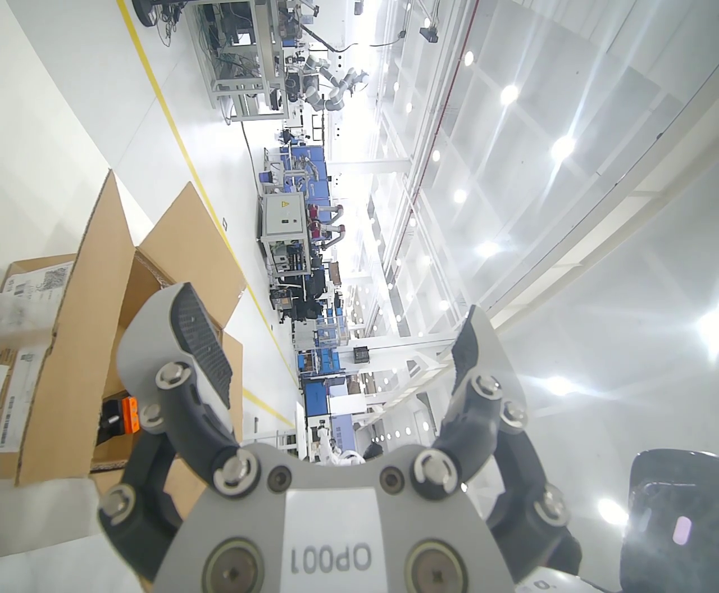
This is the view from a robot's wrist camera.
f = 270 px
i need the depth for the box located at (90, 314)
=> about 0.22m
farther from camera: pixel (606, 468) or pixel (328, 475)?
=> pixel (606, 468)
How far from the camera would you say pixel (83, 84) is?
=> about 1.04m
Depth to pixel (106, 109), please.
=> about 1.20m
camera to pixel (579, 284) distance pls
=> about 3.04m
